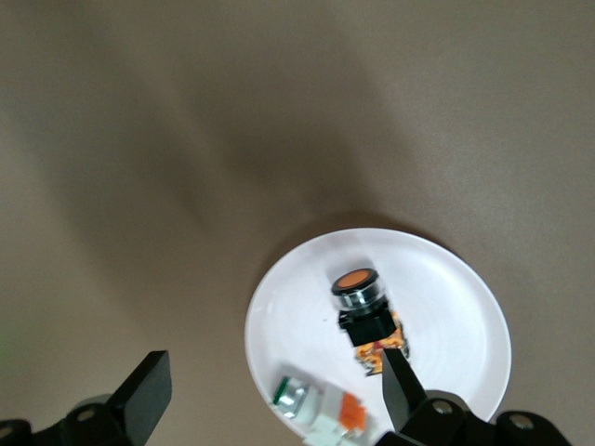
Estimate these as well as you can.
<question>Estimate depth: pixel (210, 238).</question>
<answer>It's roughly 28.3 cm from the lens.</answer>
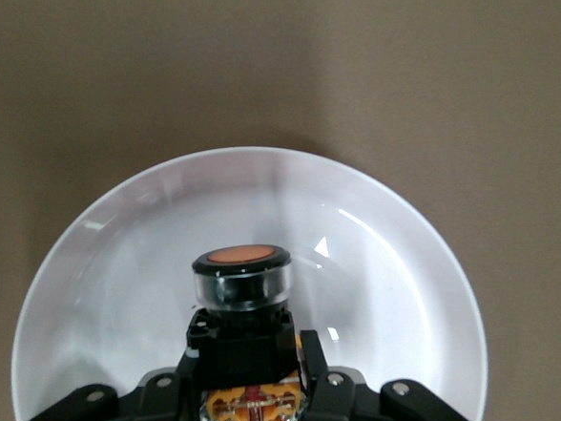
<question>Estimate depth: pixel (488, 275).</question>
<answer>It's roughly 16.1 cm from the lens.</answer>
